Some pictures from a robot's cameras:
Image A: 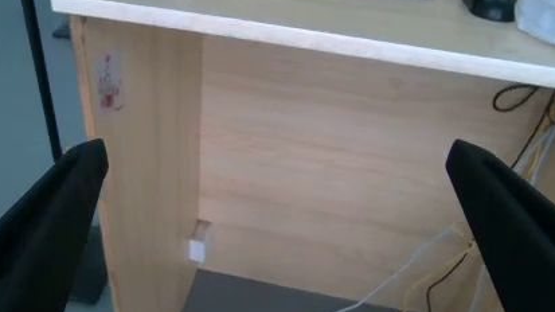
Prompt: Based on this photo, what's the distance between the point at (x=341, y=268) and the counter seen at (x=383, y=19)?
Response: That's roughly 0.892m.

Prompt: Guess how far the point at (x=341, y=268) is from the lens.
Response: The point at (x=341, y=268) sits about 1.239m away.

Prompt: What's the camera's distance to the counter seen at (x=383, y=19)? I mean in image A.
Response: About 0.478m from the camera.

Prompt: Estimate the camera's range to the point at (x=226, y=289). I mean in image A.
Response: Approximately 1.264m.

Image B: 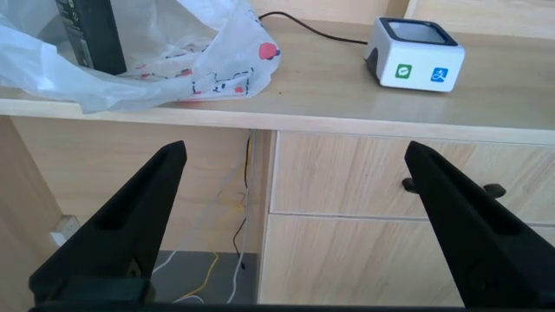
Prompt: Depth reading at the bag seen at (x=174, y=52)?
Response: 0.408m, roughly.

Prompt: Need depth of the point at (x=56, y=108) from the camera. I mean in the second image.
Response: I'd estimate 0.282m.

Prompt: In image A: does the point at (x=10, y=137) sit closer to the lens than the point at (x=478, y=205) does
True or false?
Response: false

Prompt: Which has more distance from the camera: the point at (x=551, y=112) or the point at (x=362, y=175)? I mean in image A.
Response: The point at (x=362, y=175).

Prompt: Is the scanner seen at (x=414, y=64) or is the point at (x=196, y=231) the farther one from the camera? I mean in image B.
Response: Farther: the point at (x=196, y=231)

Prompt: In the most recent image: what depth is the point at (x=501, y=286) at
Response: It's roughly 0.074m from the lens.

